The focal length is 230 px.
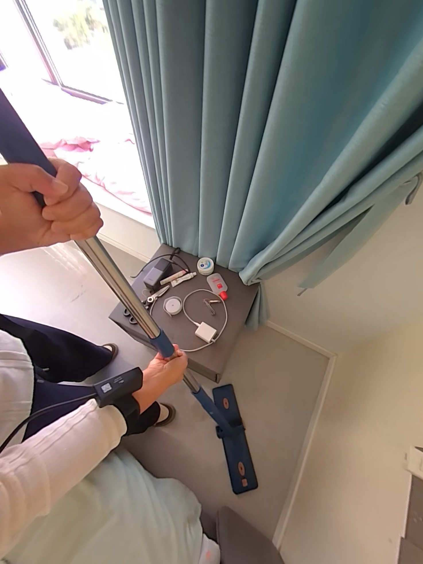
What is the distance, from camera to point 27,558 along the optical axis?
541 mm

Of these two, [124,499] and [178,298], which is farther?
[178,298]

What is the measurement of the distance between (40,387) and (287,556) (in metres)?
1.011

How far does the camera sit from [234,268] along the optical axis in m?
0.946

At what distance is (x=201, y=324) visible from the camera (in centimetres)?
83.8

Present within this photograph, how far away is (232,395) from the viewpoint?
3.698ft

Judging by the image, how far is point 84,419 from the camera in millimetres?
314

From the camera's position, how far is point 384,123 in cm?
29.3

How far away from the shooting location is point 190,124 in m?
0.541

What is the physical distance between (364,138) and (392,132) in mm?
32

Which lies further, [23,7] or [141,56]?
[23,7]

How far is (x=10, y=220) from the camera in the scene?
22.4 centimetres

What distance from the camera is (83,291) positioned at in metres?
1.383

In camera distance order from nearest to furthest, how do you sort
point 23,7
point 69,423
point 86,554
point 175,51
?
point 69,423, point 175,51, point 86,554, point 23,7

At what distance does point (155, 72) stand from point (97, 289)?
1.246m

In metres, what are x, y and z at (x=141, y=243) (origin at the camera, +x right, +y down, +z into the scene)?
(-0.394, -0.214, 1.283)

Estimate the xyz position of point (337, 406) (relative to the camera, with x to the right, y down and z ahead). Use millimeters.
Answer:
(564, 555, 1026)

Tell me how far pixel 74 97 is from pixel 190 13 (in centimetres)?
174.1

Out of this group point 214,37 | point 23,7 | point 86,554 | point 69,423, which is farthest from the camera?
point 23,7

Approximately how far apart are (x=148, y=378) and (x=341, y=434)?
93.0cm

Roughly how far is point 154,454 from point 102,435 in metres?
1.053

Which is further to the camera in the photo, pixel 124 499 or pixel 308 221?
pixel 124 499

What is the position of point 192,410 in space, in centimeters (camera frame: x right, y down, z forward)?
(-16.1, 106.7, 190.5)
